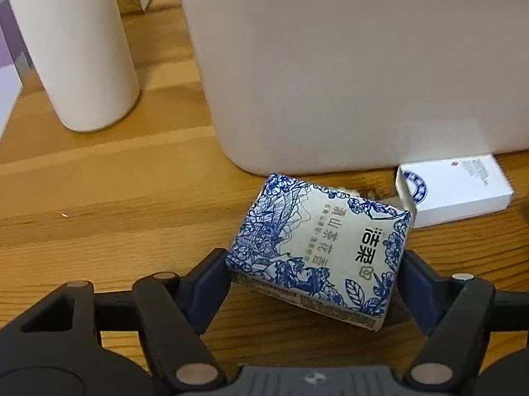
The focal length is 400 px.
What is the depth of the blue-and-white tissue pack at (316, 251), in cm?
15.0
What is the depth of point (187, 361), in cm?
6.3
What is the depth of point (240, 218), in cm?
20.0
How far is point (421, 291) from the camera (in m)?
0.116
